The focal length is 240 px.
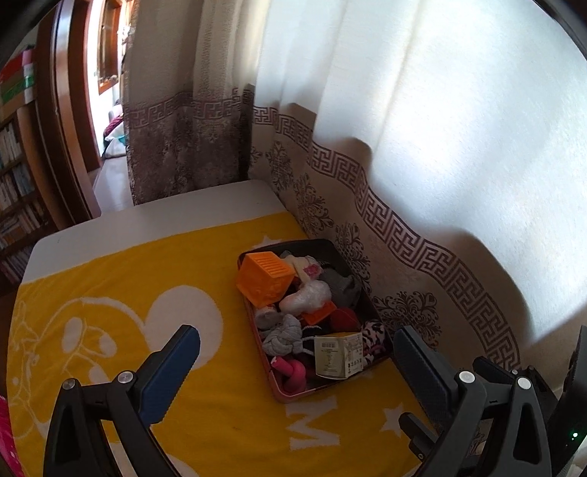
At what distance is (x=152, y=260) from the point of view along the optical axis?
1.359 ft

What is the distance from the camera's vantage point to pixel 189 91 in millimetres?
504

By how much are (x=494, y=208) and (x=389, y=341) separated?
0.762ft

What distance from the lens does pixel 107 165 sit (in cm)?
196.6

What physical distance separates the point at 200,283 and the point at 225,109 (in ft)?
1.337

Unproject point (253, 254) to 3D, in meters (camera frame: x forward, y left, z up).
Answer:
(0.312, 0.053, -0.022)

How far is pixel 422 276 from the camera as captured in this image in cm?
27.1

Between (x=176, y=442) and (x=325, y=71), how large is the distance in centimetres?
60.2

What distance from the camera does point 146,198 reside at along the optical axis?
1.892ft

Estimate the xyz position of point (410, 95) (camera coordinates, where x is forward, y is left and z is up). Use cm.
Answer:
(20.1, -12.7, 16.1)

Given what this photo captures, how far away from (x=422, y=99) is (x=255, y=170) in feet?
1.705

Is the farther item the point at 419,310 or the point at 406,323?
the point at 406,323

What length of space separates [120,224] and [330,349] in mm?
561

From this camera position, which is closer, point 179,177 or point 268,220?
point 268,220

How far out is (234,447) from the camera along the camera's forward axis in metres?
0.206

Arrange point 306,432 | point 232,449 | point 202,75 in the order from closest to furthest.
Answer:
point 232,449
point 306,432
point 202,75

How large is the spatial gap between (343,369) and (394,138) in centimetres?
27.0

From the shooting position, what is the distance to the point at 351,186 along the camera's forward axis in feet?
1.192

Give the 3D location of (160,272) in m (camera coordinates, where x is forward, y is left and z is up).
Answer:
(0.397, 0.256, -0.060)

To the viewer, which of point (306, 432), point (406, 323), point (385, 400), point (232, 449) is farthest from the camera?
point (406, 323)

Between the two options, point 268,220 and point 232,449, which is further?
point 268,220

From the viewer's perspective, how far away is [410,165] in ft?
0.753

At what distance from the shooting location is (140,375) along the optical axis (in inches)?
2.37
